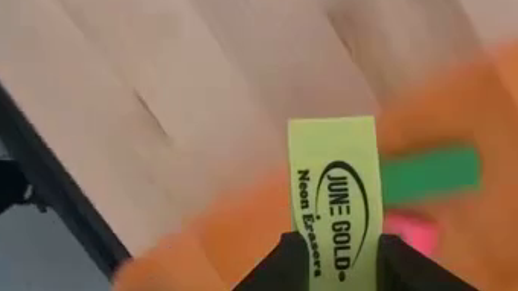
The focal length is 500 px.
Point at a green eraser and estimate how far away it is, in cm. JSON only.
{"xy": [436, 172], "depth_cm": 21.6}
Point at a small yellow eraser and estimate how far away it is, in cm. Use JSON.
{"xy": [335, 172], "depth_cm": 10.5}
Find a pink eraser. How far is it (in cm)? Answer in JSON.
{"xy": [416, 229], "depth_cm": 22.1}
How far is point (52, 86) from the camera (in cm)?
22.9
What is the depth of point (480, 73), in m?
0.205
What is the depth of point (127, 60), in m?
0.222
